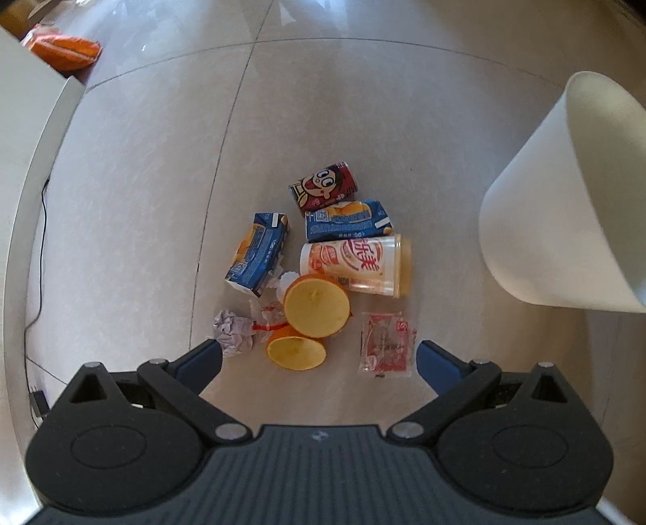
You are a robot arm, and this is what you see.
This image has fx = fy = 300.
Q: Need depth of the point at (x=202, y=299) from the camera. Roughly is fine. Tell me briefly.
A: From the lens, the point at (x=202, y=299) is about 42 centimeters away.
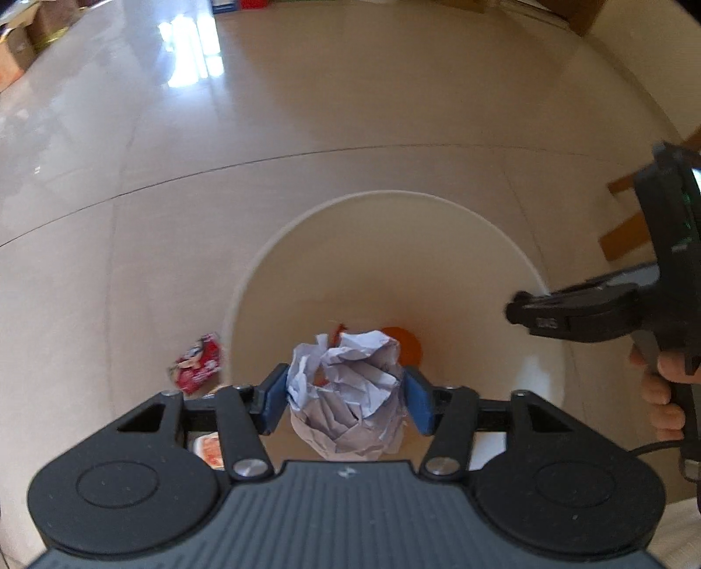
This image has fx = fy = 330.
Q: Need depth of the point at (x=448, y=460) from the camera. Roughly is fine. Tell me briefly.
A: From the lens, the point at (x=448, y=460) is about 6 centimeters away.
